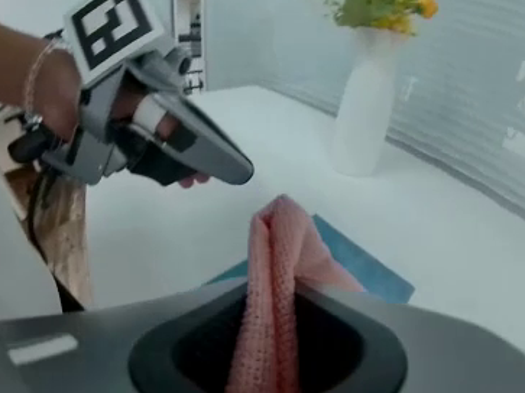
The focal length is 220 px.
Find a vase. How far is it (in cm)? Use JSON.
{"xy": [368, 97], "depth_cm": 31.9}
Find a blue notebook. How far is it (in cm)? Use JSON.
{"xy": [372, 272], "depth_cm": 22.7}
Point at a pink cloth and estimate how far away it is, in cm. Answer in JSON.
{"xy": [288, 249], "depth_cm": 10.4}
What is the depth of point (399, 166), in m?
0.42
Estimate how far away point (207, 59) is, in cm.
120.2
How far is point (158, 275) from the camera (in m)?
0.23
